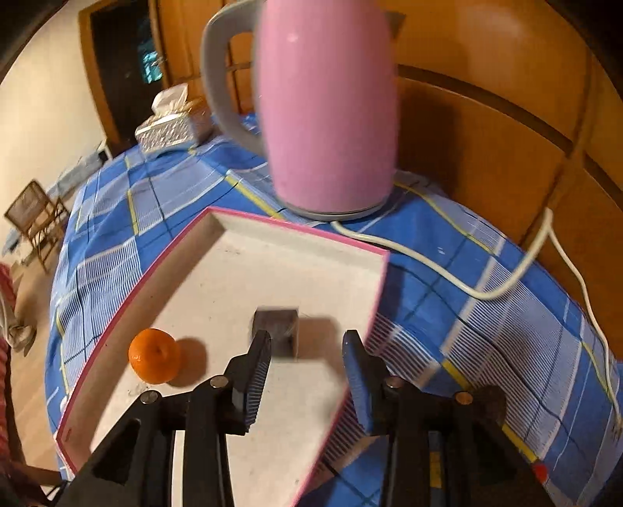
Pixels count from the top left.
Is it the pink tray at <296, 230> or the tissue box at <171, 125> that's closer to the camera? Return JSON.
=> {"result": "pink tray"}
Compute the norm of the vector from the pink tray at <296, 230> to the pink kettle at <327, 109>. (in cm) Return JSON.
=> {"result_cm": 11}
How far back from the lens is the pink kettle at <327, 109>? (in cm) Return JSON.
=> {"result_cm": 16}
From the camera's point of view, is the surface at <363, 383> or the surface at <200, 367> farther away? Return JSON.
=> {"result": "surface at <200, 367>"}
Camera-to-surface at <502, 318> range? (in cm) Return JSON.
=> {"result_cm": 17}
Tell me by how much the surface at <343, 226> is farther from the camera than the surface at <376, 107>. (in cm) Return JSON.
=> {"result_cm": 8}
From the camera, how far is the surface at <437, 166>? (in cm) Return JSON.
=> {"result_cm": 28}
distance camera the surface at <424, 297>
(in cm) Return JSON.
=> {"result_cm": 18}
